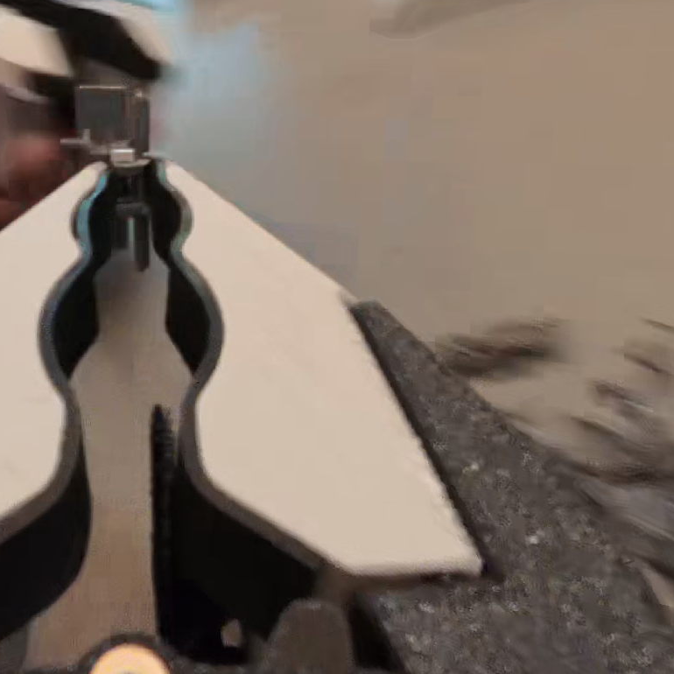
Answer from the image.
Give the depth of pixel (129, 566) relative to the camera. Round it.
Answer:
About 23 centimeters.
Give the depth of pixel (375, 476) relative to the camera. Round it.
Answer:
About 8 centimeters.
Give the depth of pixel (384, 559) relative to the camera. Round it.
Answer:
About 7 centimeters.
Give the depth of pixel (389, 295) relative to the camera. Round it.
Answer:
About 26 centimeters.
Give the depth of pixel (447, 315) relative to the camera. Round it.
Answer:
About 25 centimeters.
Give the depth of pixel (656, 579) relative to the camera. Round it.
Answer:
About 19 centimeters.
